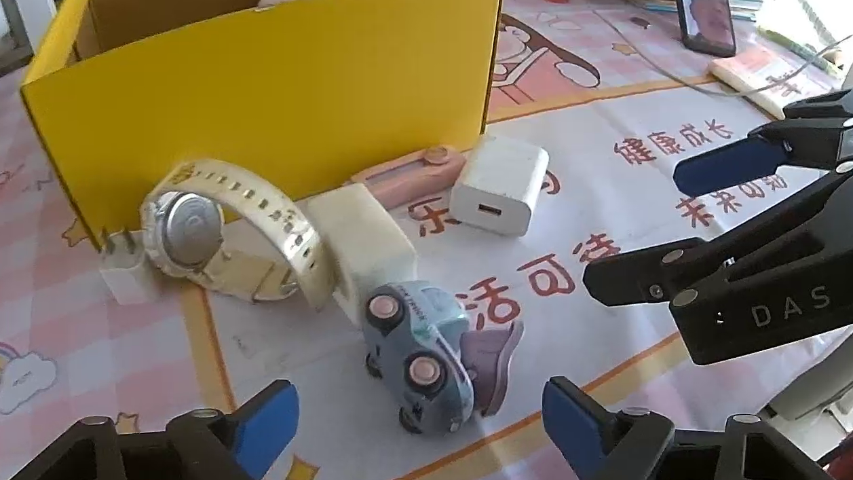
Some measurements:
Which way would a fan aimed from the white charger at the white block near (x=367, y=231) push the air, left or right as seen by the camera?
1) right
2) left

2)

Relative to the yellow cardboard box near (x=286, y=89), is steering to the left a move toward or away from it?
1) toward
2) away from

1)

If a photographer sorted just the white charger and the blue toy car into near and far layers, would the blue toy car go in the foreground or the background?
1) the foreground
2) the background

1)

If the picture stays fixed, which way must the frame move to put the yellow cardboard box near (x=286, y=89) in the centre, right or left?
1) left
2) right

1)

